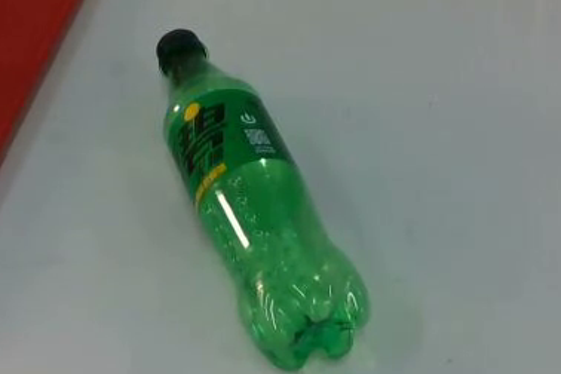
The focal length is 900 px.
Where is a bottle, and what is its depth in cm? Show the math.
Position in the image: (302, 293)
Opposite edges: (204, 223), (299, 170)
Span in the image = sqrt((299 - 204)^2 + (223 - 170)^2) = 109 px
True span: about 5.7 cm
Distance = focal length * true span / span in the image = 900 * 5.7 / 109 = 47.1 cm
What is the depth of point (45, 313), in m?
0.48
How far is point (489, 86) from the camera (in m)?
0.60
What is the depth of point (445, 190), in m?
0.54
